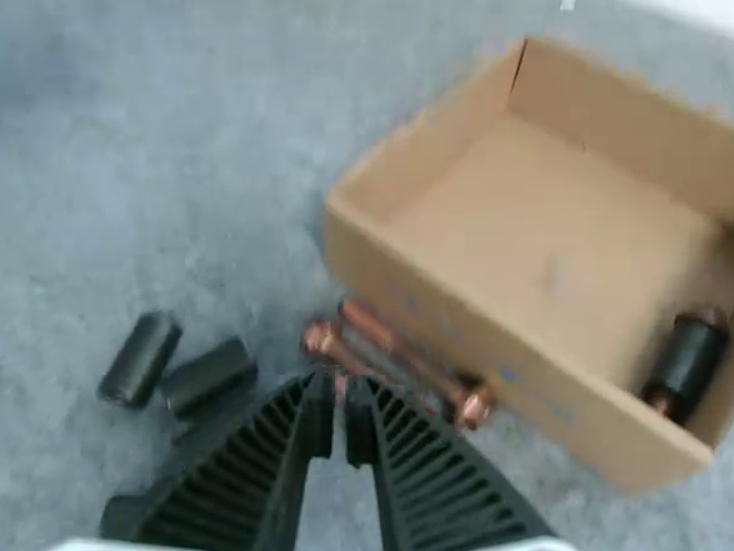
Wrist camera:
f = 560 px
point (304, 302) distance from viewpoint - 9.6 inches
point (494, 253) distance from viewpoint - 10.2 inches
the loose bolts at (397, 364) distance from viewpoint - 9.0 inches
point (600, 539) distance from viewpoint - 7.6 inches
point (61, 430) distance from viewpoint - 8.3 inches
point (244, 514) distance from viewpoint - 3.4 inches
point (123, 83) camera range - 12.9 inches
point (146, 175) depth (from camera) - 11.2 inches
